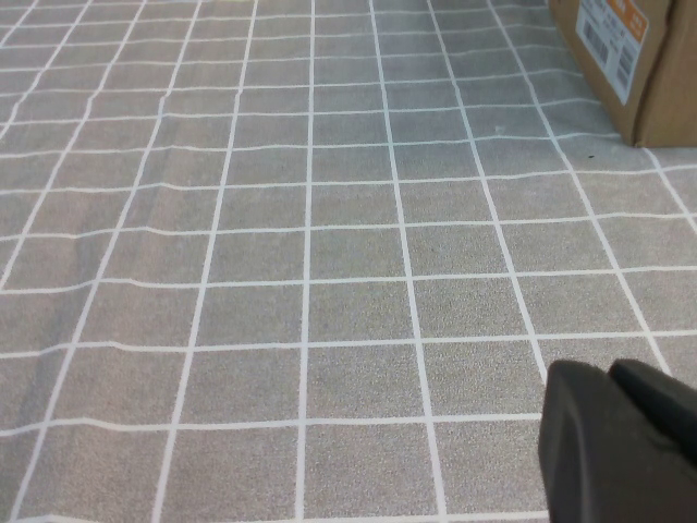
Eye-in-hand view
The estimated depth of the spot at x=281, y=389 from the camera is 0.27 meters.
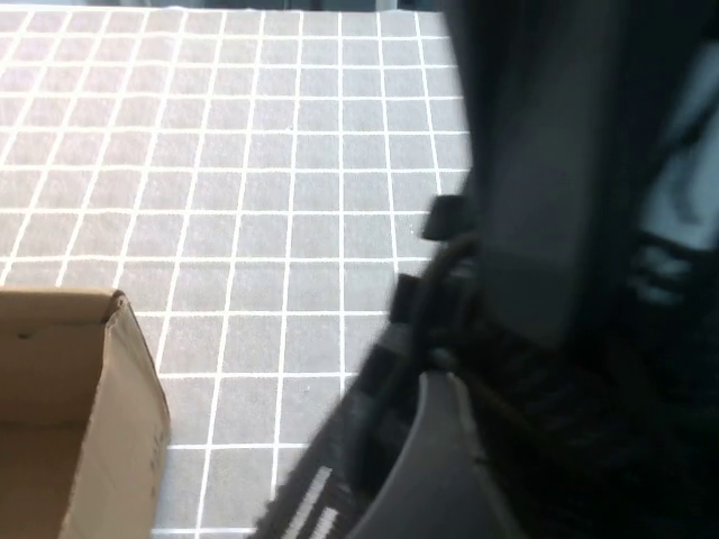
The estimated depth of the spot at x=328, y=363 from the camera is 0.44 meters.
